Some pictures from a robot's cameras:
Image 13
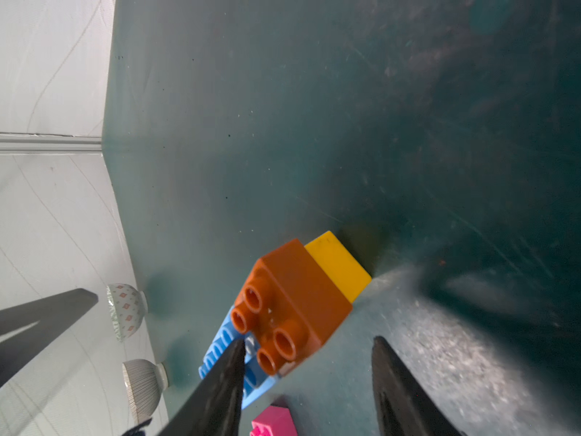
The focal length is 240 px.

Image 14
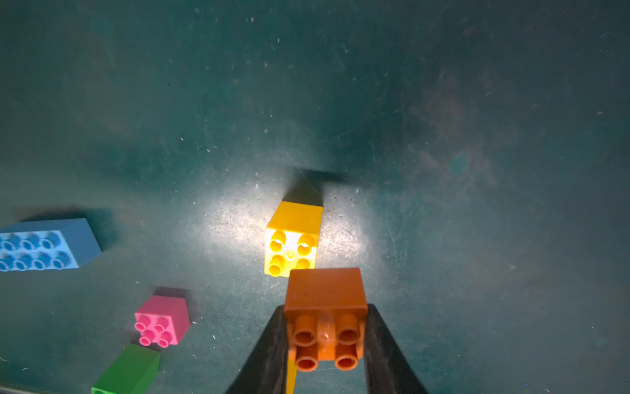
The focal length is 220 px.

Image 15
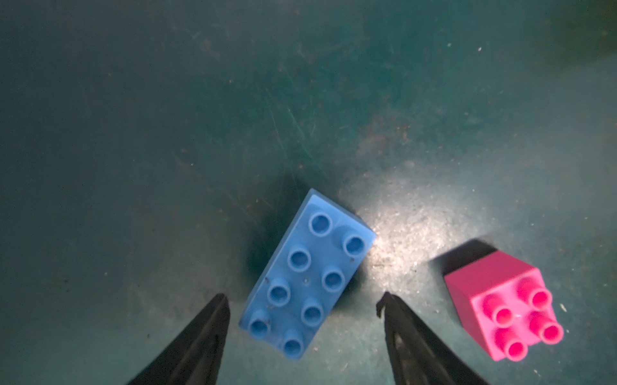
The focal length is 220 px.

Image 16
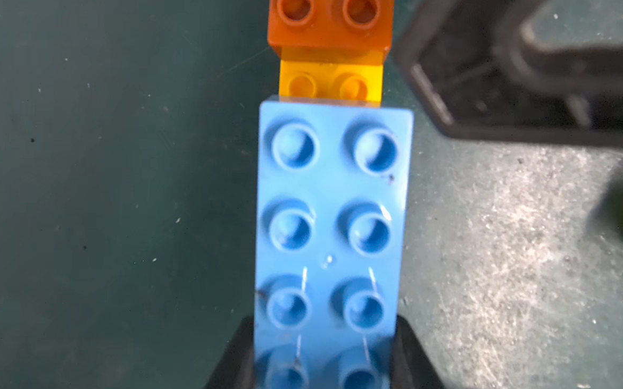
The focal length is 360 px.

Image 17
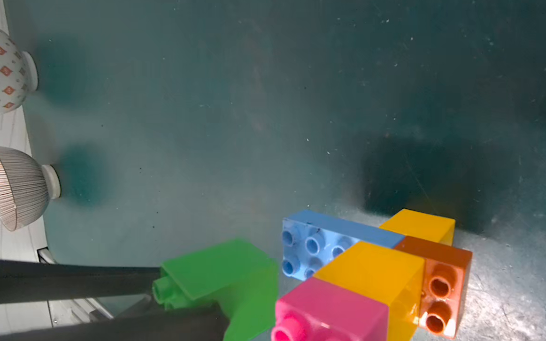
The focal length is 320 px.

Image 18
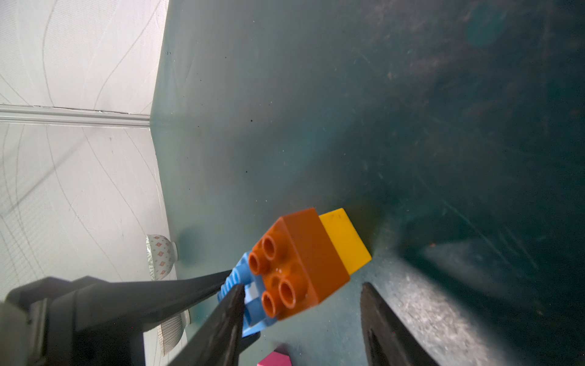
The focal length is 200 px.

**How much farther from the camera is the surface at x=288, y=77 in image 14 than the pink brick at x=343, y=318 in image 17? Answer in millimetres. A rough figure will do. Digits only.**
54

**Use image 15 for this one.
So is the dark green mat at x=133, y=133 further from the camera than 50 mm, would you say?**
yes

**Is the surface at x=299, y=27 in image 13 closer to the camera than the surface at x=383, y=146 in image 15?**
no

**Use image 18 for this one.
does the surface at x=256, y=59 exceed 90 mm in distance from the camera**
yes

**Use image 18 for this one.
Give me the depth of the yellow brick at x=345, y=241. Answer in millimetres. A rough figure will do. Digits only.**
115

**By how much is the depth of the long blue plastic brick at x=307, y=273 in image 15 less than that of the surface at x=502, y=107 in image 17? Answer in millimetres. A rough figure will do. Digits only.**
58

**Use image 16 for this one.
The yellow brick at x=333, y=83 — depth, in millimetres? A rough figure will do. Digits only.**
89

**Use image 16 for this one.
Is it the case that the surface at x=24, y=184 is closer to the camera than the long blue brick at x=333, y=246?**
no

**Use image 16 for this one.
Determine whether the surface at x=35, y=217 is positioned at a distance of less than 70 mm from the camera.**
no

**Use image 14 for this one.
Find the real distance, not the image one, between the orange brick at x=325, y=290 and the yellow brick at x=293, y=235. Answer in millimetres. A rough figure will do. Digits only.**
49

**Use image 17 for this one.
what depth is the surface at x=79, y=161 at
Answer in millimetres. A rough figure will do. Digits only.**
501

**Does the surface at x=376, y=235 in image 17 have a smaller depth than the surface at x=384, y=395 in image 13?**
no

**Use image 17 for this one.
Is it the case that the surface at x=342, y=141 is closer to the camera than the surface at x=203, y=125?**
yes

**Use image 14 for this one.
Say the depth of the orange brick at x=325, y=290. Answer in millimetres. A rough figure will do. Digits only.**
88

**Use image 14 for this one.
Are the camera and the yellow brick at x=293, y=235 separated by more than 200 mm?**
no

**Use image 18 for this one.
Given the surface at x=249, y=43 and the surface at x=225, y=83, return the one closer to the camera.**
surface at x=249, y=43

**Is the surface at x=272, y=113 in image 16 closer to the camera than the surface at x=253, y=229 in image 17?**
yes

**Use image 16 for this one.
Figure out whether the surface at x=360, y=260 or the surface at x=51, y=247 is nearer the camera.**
surface at x=360, y=260

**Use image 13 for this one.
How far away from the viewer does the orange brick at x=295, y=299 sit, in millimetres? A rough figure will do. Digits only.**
82

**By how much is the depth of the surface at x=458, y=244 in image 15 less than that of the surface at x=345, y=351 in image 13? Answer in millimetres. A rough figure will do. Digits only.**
36

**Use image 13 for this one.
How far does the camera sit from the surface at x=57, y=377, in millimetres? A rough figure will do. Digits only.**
578

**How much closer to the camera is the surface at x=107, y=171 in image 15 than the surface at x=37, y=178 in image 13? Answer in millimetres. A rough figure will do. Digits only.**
549

